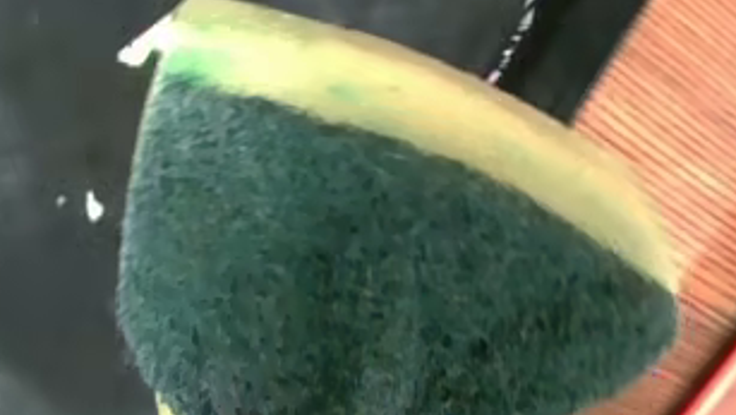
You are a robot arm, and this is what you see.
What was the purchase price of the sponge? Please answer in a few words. The photo cannot show that.
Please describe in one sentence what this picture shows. The picture shows a close view of a yellow sponge with a dark green scouring side, set against a black surface and a reddish-brown ribbed surface.
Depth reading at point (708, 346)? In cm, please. 25.3 cm
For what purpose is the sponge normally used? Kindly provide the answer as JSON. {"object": "sponge", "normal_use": "scrubbing and cleaning dishes or surfaces"}
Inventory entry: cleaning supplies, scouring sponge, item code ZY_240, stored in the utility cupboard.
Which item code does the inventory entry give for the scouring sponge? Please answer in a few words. ZY_240
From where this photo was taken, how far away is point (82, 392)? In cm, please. 21.0 cm
